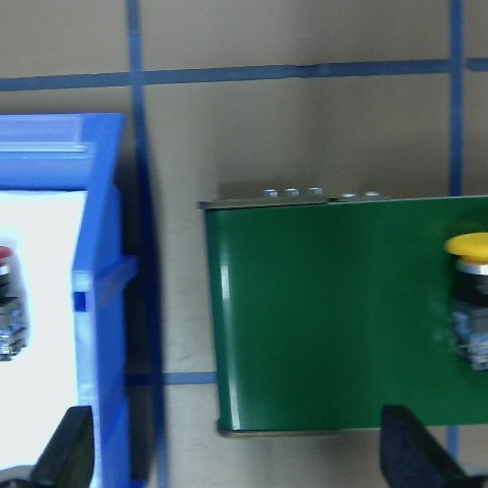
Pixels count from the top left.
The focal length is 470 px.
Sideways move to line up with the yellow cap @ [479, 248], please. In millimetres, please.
152 mm to the right.
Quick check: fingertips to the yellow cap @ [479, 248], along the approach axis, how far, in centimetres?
13.1 cm.
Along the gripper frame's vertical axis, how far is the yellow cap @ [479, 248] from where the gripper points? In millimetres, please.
42 mm up.
